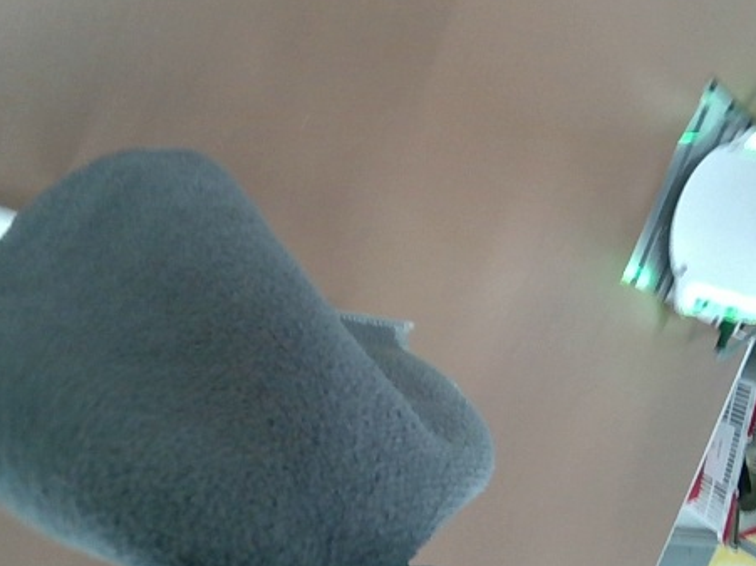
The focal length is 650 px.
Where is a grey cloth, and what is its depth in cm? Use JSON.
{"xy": [134, 374], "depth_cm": 12.3}
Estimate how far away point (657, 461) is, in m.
0.697
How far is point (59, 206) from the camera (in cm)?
15.1
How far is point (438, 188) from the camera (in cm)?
44.6
